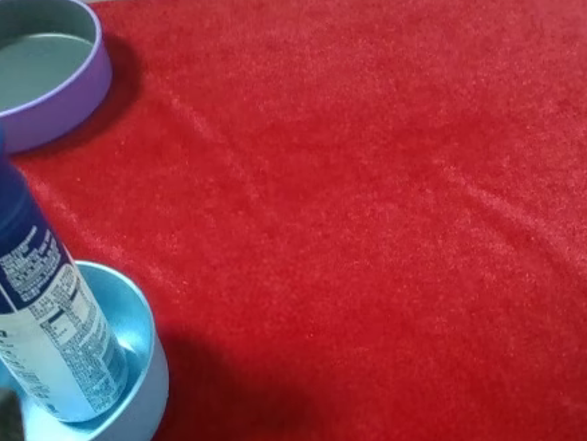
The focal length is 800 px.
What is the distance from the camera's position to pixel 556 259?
44.8cm

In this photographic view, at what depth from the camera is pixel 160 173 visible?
536 mm

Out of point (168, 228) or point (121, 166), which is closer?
point (168, 228)

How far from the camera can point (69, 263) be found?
35.6cm

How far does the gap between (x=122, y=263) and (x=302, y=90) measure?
0.594 feet

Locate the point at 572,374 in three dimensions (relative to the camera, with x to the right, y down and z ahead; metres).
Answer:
(0.139, 0.077, 0.401)

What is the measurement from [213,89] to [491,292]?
259 mm

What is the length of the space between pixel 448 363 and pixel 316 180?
15.4 cm

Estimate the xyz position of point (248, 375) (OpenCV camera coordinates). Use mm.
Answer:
(-24, 82, 427)

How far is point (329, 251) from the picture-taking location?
474mm

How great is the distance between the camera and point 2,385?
441 millimetres

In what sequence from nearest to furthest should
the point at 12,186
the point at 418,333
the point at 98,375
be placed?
the point at 12,186, the point at 98,375, the point at 418,333

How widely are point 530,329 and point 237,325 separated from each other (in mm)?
157

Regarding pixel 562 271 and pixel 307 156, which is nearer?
pixel 562 271

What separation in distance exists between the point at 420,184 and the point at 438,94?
84 mm

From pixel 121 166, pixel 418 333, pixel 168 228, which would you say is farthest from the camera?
pixel 121 166

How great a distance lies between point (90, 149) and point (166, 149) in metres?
0.055

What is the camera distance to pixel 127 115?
0.580 m

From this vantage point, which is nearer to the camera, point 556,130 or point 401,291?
point 401,291

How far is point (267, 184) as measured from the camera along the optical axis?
51.6cm

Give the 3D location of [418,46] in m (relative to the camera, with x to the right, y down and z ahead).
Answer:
(0.091, -0.126, 0.587)

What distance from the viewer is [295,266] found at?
47.0cm

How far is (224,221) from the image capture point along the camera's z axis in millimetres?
501
